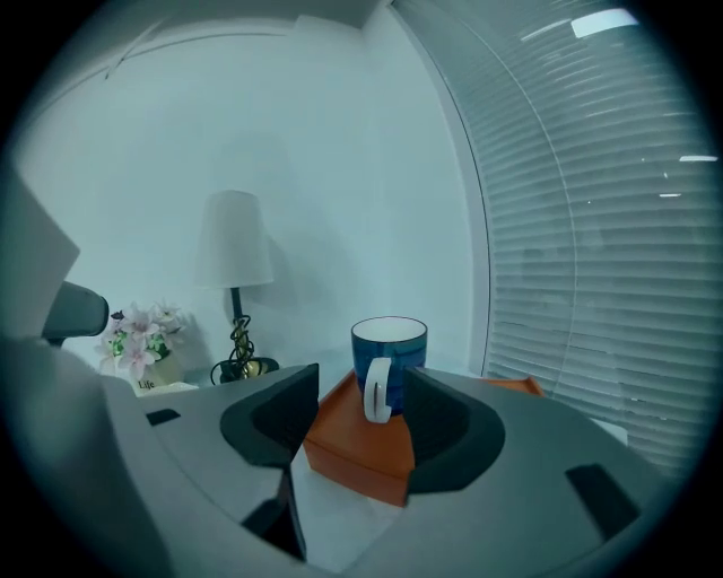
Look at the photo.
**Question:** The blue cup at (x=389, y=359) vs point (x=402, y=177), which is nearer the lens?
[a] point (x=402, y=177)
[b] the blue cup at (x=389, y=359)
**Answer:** [b]

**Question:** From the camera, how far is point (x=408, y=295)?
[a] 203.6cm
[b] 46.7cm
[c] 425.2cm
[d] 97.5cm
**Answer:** [b]

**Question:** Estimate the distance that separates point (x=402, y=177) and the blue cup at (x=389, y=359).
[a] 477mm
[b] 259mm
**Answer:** [a]

